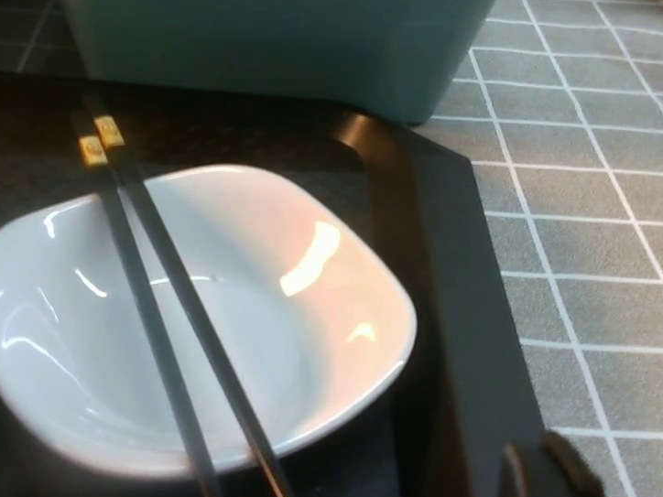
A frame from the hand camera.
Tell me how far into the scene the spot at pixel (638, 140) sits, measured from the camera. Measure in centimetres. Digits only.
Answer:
42.8
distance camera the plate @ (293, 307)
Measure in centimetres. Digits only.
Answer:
28.8
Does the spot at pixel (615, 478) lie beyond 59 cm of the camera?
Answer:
no
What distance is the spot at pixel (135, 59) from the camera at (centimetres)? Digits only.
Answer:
37.9
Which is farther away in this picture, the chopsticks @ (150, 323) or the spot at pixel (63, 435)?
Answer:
chopsticks @ (150, 323)
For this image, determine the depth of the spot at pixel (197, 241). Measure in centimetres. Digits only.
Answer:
30.1
